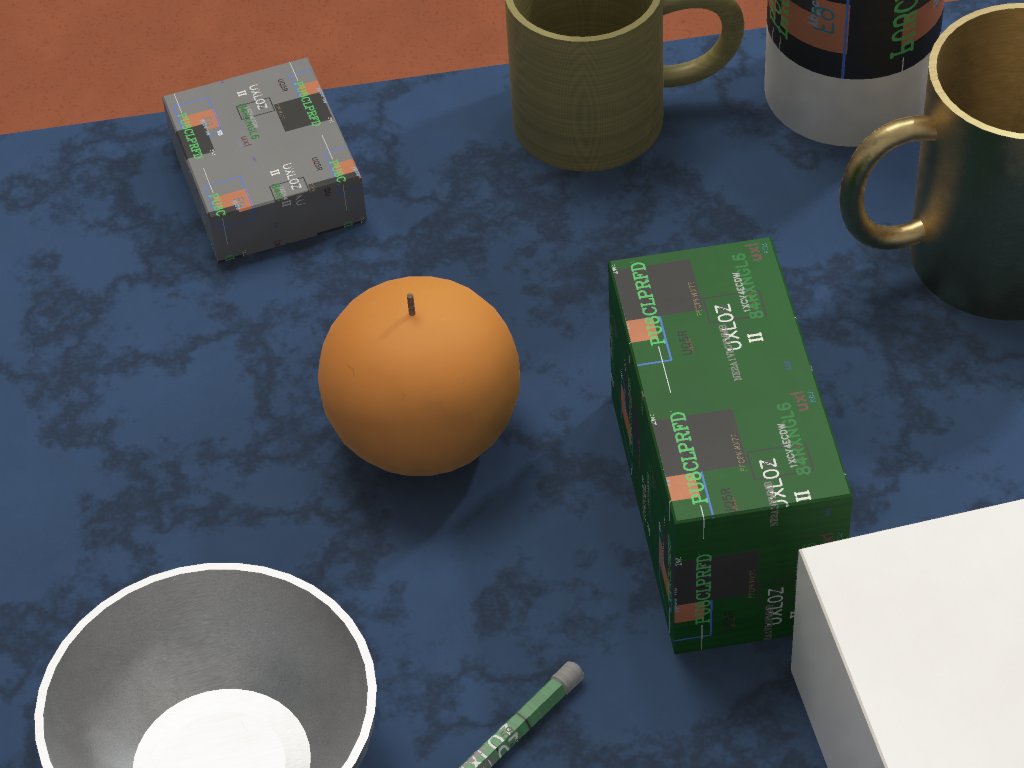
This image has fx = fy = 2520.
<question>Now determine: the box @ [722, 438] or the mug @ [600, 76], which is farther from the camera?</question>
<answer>the mug</answer>
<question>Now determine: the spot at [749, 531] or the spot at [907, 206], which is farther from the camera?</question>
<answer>the spot at [907, 206]</answer>
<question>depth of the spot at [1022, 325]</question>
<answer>about 103.9 centimeters</answer>
